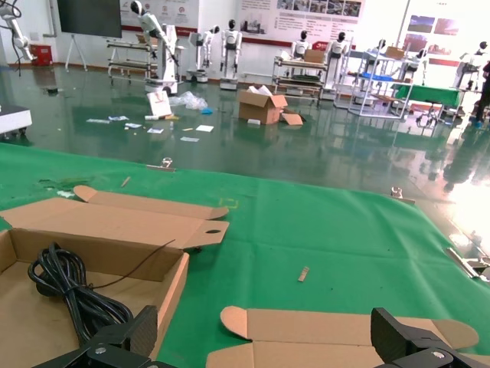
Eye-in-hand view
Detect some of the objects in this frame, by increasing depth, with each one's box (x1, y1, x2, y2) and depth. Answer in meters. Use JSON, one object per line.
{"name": "open cardboard box", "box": [206, 307, 479, 368], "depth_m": 0.335}
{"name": "black coiled cable", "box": [28, 242, 172, 346], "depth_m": 0.335}
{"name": "open cardboard box", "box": [0, 186, 229, 368], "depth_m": 0.410}
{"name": "open cardboard box", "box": [238, 90, 302, 125], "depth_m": 4.168}
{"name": "clear plastic bag", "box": [169, 91, 207, 110], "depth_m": 4.935}
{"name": "humanoid robot", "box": [452, 41, 488, 90], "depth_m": 5.057}
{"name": "humanoid robot", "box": [391, 49, 428, 86], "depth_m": 5.314}
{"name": "humanoid robot", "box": [131, 1, 178, 95], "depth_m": 5.600}
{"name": "humanoid robot", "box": [324, 31, 348, 90], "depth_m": 5.883}
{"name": "humanoid robot", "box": [286, 31, 312, 77], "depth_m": 6.078}
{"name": "red box", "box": [30, 44, 53, 66], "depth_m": 6.135}
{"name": "humanoid robot", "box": [220, 19, 243, 90], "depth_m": 6.176}
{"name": "humanoid robot", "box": [187, 25, 220, 83], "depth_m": 6.293}
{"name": "metal workbench", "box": [107, 41, 157, 84], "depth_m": 6.301}
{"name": "metal workbench", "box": [273, 57, 327, 104], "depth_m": 6.342}

